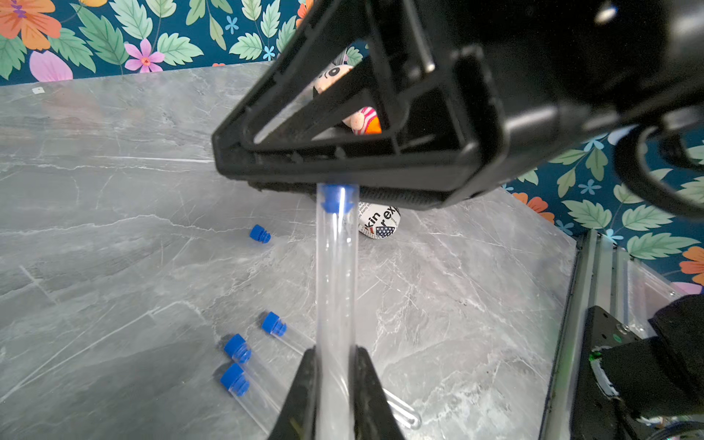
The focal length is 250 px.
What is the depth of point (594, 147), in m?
0.434
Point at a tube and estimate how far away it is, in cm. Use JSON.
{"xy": [245, 390], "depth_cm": 19.5}
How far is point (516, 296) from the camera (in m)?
0.334
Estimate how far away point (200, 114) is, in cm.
39.2
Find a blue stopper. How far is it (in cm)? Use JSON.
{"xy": [238, 350], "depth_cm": 20.6}
